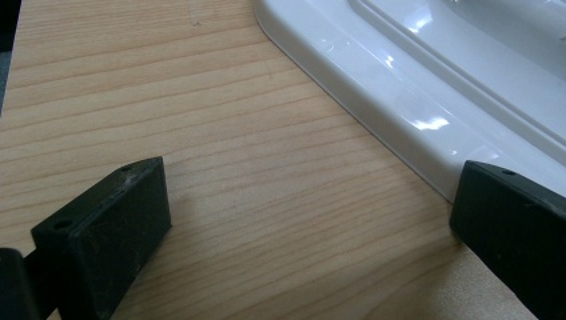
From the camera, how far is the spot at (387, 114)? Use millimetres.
102 millimetres
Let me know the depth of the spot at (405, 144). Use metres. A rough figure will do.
0.10 metres
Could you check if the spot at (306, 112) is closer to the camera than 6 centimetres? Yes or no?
No
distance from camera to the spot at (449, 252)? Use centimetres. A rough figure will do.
9 centimetres
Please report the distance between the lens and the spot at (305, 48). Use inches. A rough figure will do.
5 inches
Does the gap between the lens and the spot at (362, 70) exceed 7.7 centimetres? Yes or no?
Yes
